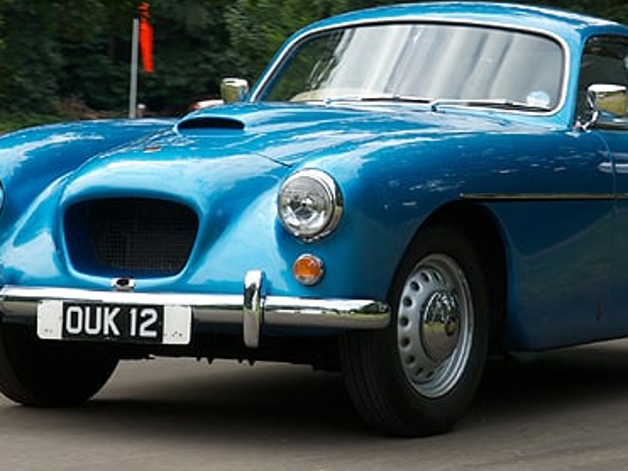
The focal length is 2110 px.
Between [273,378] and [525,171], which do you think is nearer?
[525,171]

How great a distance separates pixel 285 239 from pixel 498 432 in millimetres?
1334

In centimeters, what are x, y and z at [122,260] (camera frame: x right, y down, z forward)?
(-72, 9, 806)

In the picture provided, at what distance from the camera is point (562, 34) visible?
9.44 meters

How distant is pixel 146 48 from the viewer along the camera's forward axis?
4009 centimetres

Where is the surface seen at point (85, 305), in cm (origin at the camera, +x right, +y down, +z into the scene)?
(-85, 26, 789)

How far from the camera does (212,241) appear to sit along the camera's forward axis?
7.80 m

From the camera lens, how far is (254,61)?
7643cm

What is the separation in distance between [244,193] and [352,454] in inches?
40.9

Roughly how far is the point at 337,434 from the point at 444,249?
85 cm

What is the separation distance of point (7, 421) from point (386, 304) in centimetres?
179

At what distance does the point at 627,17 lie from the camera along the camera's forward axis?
54.1 m

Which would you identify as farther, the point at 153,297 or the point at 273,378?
the point at 273,378

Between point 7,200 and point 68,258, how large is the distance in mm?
495

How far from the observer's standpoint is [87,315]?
788cm

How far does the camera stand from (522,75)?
9.24 metres

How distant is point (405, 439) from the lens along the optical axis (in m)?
8.06

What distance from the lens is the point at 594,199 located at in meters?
8.96

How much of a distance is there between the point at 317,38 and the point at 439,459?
2.79 metres

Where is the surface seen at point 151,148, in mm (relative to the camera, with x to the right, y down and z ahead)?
(-633, -341, 8269)

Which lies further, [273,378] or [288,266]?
[273,378]
